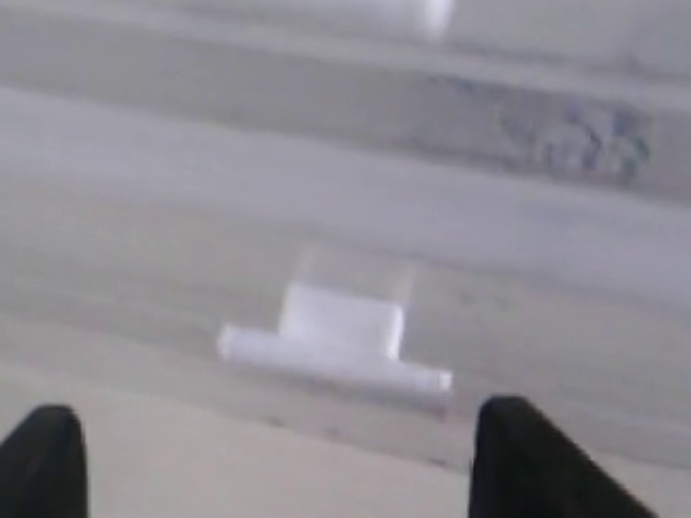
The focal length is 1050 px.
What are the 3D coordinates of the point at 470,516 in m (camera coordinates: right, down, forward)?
(0.014, 0.029, 0.122)

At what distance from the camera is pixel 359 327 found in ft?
0.430

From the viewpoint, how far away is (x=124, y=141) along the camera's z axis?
0.105m

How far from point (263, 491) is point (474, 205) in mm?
80

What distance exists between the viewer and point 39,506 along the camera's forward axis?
0.098 metres

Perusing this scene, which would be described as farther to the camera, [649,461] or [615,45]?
[649,461]

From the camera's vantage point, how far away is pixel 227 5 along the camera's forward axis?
2.52 inches

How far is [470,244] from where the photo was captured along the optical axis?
3.85 inches

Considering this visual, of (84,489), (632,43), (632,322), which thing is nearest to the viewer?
(632,43)

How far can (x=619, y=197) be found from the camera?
0.096 meters

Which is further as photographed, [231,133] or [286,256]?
[286,256]

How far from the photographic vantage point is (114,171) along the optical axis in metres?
0.105

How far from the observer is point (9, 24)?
0.102m

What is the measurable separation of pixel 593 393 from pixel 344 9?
0.366 feet

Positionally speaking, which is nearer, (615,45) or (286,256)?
(615,45)

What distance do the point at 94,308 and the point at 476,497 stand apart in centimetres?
8.2

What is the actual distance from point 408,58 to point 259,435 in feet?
0.294

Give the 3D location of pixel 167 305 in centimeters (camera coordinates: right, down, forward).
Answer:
(-2.9, 0.8, 17.2)

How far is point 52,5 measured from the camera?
0.098m

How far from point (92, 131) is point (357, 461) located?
77 millimetres

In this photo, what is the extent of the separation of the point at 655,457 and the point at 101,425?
85 mm

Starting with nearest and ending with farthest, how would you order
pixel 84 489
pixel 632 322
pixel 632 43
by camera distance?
pixel 632 43, pixel 84 489, pixel 632 322

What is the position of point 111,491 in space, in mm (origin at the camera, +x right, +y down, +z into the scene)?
(-36, 36, 164)
